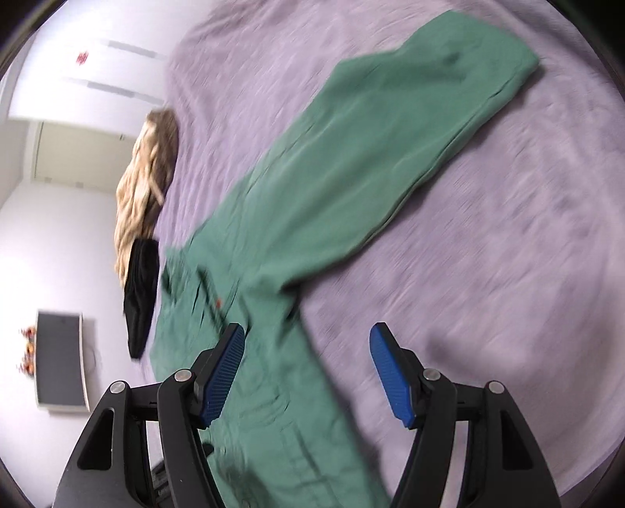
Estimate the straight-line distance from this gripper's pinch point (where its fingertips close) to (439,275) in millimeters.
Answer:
107

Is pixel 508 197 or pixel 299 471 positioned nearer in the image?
pixel 508 197

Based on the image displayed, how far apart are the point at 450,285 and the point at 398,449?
5.69 inches

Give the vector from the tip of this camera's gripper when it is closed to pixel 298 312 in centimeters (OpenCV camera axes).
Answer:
(-1.0, 1.2, 12.2)

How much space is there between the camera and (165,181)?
0.645 meters

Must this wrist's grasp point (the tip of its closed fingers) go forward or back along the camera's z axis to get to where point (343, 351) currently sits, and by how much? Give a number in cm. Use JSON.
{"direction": "forward", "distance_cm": 8.4}

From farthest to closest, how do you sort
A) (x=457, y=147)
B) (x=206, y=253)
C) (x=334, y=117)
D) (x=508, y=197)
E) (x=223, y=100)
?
(x=223, y=100)
(x=206, y=253)
(x=334, y=117)
(x=457, y=147)
(x=508, y=197)

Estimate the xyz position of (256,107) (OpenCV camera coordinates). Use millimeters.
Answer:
(-94, -302, 380)

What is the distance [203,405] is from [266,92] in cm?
48.2

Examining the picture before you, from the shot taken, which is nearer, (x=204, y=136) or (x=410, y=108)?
(x=410, y=108)

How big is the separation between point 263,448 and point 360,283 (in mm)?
242

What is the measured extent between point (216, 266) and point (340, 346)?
24.1 cm

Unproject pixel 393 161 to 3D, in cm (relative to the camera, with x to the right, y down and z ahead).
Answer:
(7.7, -9.4, 19.1)

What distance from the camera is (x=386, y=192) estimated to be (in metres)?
0.192

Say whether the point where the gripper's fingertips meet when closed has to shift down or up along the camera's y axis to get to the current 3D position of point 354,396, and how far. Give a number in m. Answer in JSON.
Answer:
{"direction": "down", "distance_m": 0.082}

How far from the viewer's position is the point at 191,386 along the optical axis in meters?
0.072

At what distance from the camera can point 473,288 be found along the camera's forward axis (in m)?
0.141

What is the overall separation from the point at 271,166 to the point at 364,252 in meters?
0.189

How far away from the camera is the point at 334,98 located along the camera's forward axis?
0.240 m

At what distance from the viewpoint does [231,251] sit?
0.340m

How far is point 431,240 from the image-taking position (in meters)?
0.168

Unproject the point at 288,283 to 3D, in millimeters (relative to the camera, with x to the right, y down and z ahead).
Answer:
(-19, 18, 251)

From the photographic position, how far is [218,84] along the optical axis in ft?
1.554

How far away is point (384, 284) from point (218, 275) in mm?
264

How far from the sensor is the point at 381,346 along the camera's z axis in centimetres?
10.2

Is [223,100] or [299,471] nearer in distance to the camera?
[299,471]

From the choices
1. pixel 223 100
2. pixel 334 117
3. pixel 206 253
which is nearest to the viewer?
pixel 334 117
